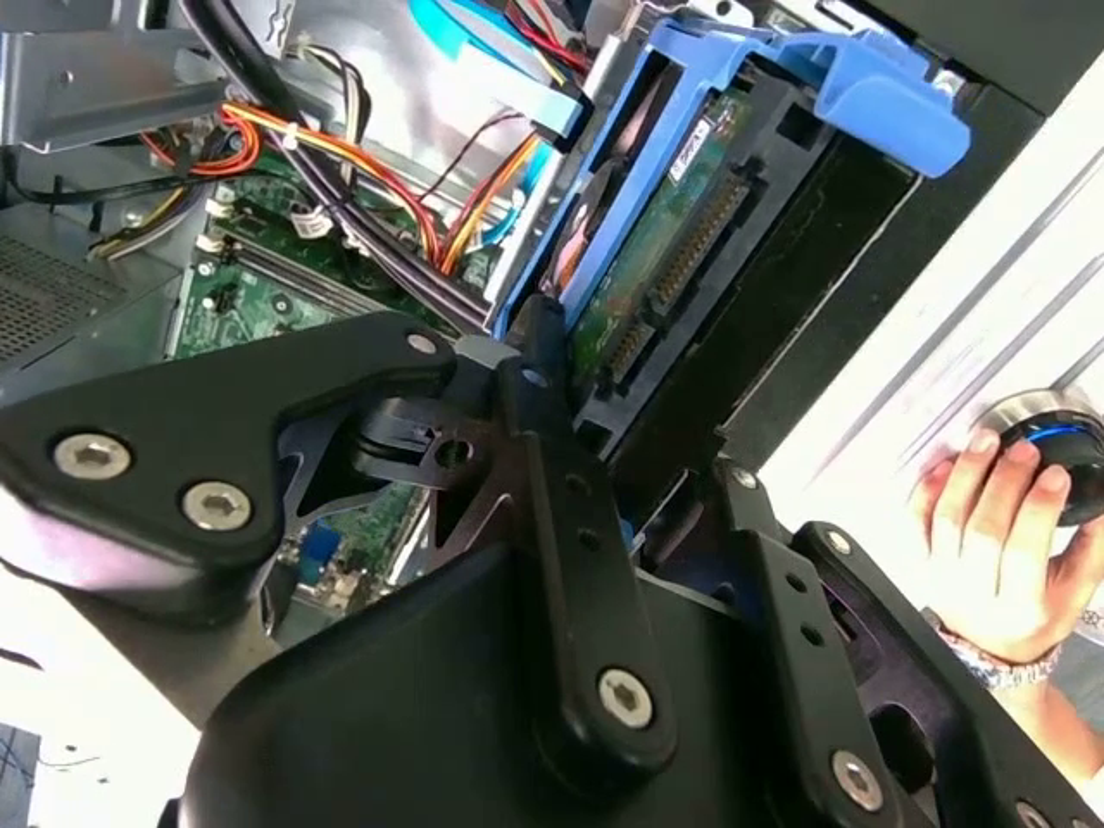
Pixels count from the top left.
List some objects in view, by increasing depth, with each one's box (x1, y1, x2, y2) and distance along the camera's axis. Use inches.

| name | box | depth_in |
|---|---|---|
| blue flat cable | [492, 21, 969, 338] | 3.5 |
| green motherboard | [571, 90, 750, 390] | 4.4 |
| black cable | [181, 0, 486, 331] | 8.7 |
| orange wire bundle | [223, 102, 440, 260] | 10.0 |
| blue flat cable | [480, 143, 552, 247] | 10.9 |
| orange wire bundle | [436, 133, 540, 274] | 11.4 |
| orange wire bundle | [140, 114, 262, 178] | 12.2 |
| black cable | [0, 148, 300, 207] | 13.1 |
| green motherboard | [166, 155, 493, 585] | 14.2 |

